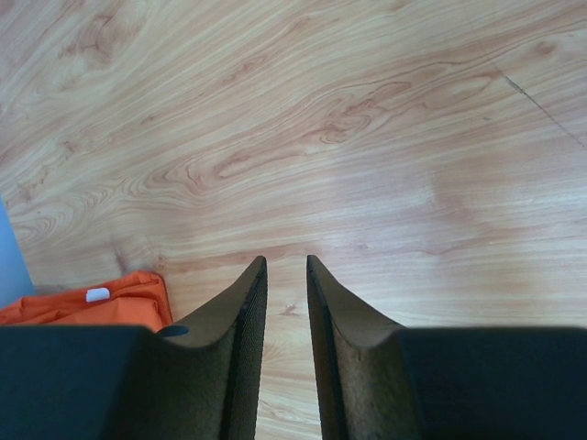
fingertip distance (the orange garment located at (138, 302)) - 369mm
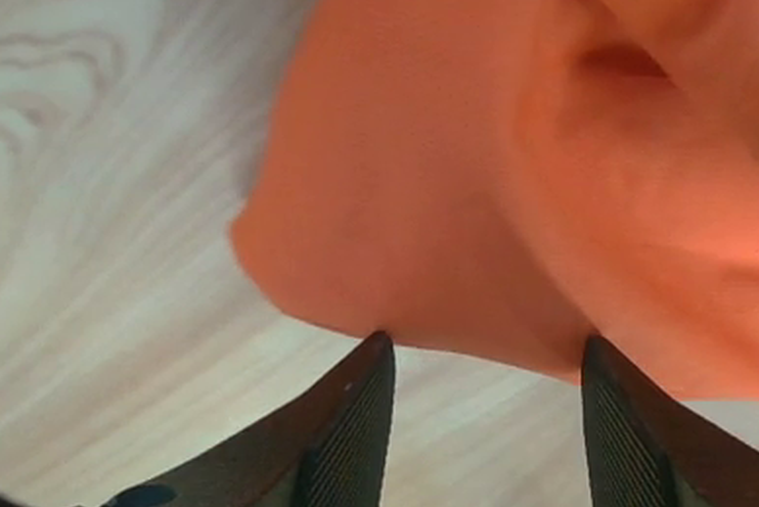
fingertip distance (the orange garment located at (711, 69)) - 69mm
